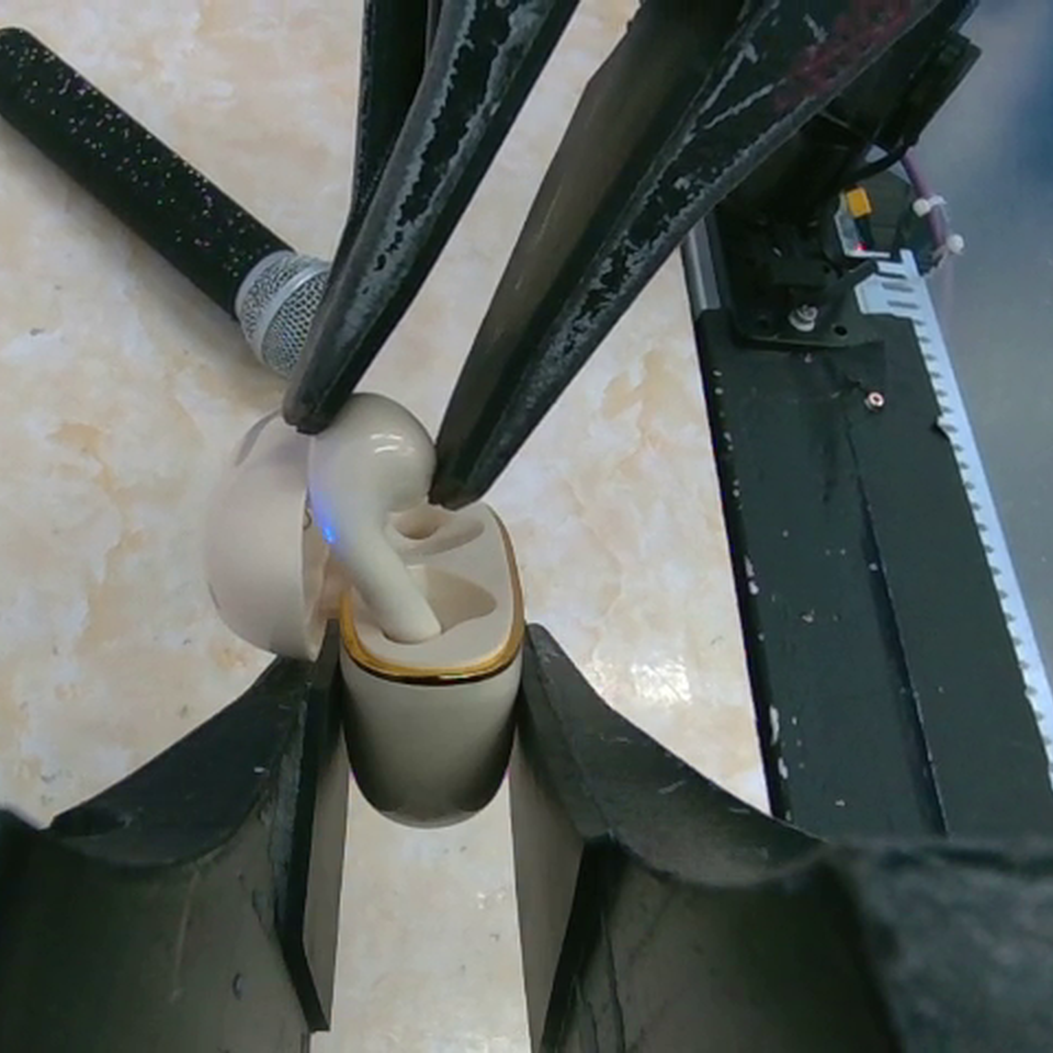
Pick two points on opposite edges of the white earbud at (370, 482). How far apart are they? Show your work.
Actual size ≈ 2.6 cm
Opposite edges: (367, 395), (377, 623)
Size in pixels = √((377 − 367)² + (623 − 395)²) = 228 px
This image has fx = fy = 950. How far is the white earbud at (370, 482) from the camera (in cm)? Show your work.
Distance = focal length × actual size / size in pixels = 950 × 2.6 / 228 = 10.8 cm
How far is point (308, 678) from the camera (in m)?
0.115
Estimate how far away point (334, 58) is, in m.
0.517
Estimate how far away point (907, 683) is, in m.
0.390
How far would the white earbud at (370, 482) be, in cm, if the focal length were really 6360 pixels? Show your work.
Distance = focal length × actual size / size in pixels = 6360 × 2.6 / 228 = 72.5 cm
